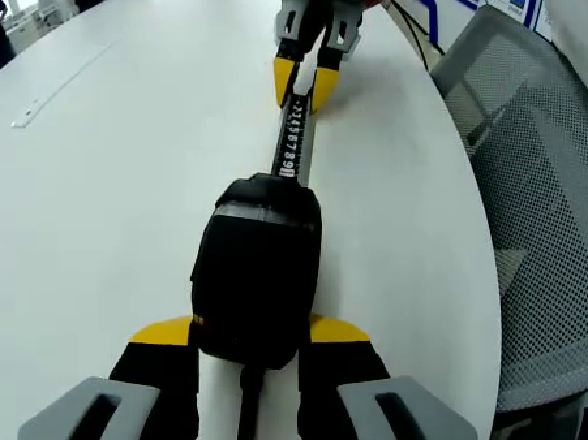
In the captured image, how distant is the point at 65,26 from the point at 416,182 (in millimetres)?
1216

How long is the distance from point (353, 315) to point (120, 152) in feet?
0.800

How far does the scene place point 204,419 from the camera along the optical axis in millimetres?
120

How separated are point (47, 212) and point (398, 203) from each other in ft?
1.009

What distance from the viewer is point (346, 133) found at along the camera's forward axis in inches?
9.90

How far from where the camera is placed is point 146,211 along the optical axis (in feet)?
0.624

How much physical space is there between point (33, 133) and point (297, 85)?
0.366m

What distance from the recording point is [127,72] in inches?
12.18

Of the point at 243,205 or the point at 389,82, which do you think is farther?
the point at 389,82

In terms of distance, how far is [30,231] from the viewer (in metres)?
0.165

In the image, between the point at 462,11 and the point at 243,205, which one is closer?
the point at 243,205

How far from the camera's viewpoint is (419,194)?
218 millimetres

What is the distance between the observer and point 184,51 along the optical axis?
344mm

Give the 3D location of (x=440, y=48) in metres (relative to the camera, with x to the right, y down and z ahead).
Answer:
(1.548, -1.651, 2.110)

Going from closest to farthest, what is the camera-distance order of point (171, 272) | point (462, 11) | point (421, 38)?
point (171, 272) → point (462, 11) → point (421, 38)

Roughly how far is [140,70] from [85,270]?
0.997 feet

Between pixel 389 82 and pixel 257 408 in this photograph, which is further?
pixel 389 82

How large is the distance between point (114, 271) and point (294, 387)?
0.461 ft

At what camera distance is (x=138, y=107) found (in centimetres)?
26.0

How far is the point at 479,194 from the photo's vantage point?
224 mm

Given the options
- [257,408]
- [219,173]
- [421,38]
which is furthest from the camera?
[421,38]

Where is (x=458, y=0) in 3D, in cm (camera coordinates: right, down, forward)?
(155.7, -184.1, 152.5)

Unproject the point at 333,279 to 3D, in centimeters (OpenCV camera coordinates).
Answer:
(2.6, 3.8, 17.5)
